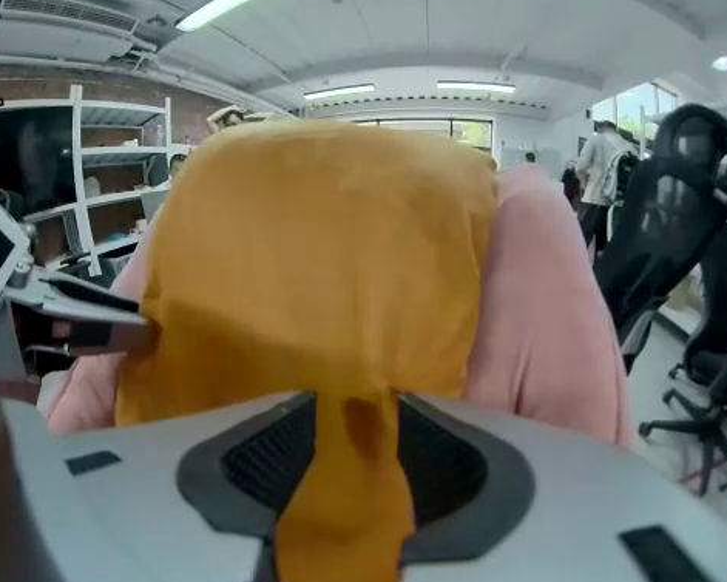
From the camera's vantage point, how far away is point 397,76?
8.931 feet

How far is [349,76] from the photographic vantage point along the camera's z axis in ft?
8.907

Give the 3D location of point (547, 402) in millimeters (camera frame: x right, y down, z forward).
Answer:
(139, 86, 143)

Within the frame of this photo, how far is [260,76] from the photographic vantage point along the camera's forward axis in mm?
2672

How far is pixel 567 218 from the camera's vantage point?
18.9cm

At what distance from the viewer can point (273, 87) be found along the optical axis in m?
2.823

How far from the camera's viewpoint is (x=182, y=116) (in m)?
2.138

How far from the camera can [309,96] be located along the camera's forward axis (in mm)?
3059

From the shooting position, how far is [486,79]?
2.527 meters

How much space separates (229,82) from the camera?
2.638 m
